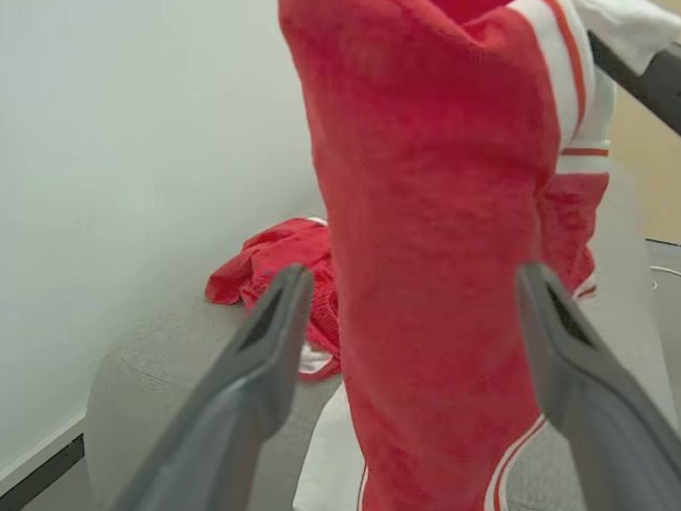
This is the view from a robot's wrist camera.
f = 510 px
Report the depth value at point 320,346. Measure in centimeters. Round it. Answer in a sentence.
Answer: Looking through the camera, point 320,346 is about 44 cm away.
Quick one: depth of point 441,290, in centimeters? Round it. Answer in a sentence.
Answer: Point 441,290 sits 16 cm from the camera.
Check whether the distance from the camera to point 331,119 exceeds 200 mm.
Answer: no
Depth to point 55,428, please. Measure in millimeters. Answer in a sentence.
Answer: From the viewpoint of this photo, point 55,428 is 765 mm away.
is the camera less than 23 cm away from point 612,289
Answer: no
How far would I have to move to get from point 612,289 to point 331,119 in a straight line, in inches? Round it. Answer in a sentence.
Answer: The 3D distance between point 612,289 and point 331,119 comes to 22 in.
